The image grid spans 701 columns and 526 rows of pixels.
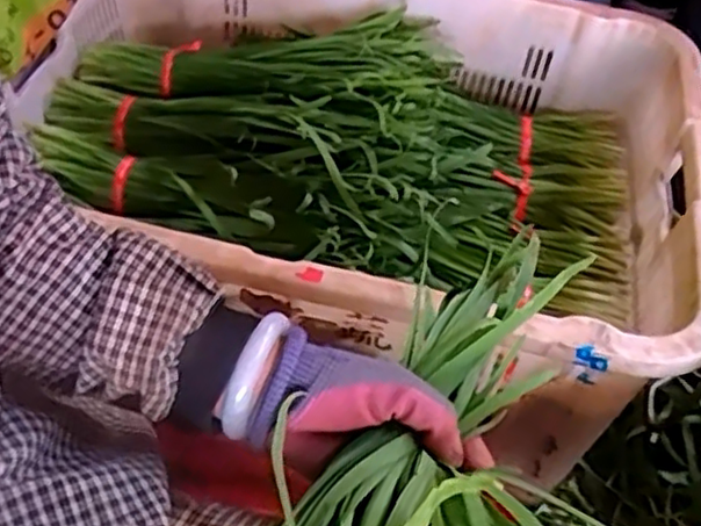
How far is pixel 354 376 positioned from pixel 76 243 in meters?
0.167

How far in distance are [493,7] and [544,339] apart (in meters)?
0.474

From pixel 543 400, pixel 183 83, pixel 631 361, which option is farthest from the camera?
pixel 183 83

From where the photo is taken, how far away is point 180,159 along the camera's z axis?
30.05 inches

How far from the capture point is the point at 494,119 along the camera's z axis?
0.885m

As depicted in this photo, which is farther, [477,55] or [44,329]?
[477,55]

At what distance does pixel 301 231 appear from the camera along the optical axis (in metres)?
0.678

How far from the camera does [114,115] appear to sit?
0.824m

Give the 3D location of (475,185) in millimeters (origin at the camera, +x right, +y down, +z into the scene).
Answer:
(131, -82, 807)

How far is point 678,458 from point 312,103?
1.703ft

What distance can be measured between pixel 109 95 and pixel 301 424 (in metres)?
0.555

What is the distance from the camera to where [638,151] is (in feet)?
2.860

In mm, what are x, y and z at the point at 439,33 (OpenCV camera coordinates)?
(103, -267, 886)

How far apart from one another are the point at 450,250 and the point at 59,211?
405mm

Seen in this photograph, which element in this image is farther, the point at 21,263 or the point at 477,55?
the point at 477,55

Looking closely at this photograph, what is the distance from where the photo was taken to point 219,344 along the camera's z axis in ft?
2.530

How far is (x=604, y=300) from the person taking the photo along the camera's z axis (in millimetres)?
745

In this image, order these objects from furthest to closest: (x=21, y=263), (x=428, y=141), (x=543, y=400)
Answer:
(x=428, y=141) > (x=543, y=400) > (x=21, y=263)

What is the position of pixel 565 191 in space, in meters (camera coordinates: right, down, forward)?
(0.228, -0.077, 0.815)

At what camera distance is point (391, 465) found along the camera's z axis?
15.93 inches

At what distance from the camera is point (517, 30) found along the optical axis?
2.868 feet

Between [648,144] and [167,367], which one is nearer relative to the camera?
[167,367]

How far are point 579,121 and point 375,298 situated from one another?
0.460 metres
